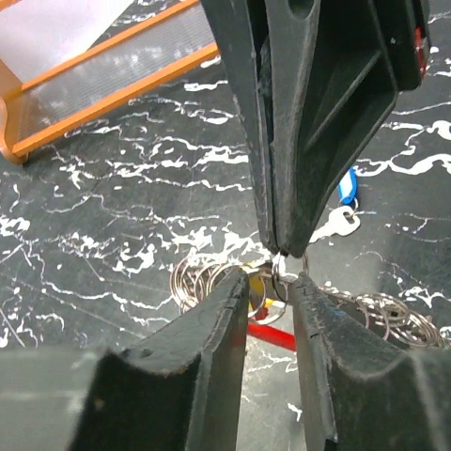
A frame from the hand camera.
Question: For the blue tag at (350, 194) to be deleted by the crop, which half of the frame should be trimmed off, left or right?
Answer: right

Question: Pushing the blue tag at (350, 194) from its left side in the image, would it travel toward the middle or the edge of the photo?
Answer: the edge

